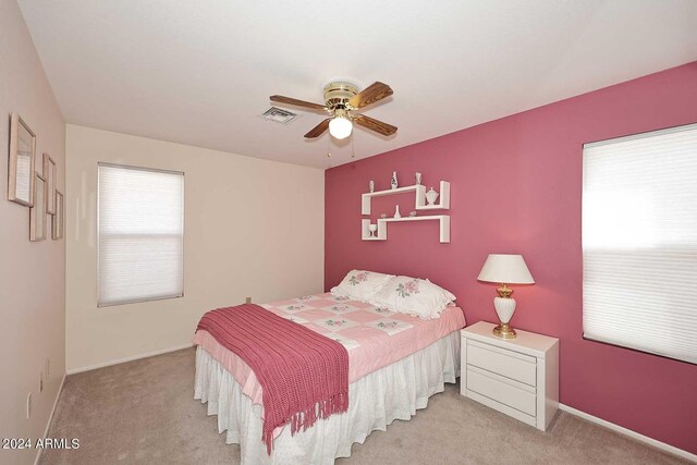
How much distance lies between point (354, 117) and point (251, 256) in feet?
9.26

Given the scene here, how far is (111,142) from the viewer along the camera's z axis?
329 centimetres

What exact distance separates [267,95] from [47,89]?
62.8 inches

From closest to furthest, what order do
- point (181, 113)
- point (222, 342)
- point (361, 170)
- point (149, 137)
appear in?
1. point (222, 342)
2. point (181, 113)
3. point (149, 137)
4. point (361, 170)

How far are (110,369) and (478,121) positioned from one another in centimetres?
462

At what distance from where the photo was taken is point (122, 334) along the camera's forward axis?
11.1ft

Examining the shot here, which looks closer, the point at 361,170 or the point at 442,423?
the point at 442,423

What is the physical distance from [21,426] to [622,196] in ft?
13.2

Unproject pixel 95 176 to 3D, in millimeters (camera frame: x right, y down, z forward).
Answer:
(-2726, -598, 3211)

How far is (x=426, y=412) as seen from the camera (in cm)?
247

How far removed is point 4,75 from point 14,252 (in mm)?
839

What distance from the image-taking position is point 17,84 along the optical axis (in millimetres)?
1548

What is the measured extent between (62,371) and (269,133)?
311cm

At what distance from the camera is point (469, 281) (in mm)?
3113

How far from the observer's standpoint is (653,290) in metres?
2.08

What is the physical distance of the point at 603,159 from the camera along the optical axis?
2.30 meters

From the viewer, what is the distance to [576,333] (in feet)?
7.95

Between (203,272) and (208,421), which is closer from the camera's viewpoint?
(208,421)

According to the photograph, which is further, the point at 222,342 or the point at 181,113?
the point at 181,113

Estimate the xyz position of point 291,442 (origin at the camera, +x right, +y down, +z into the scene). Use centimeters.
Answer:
(-33, 122, 173)

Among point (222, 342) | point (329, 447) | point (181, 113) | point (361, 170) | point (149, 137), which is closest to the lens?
point (329, 447)

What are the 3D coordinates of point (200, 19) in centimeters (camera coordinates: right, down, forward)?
(-78, -112, 157)

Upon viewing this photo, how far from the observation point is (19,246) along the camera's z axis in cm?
159
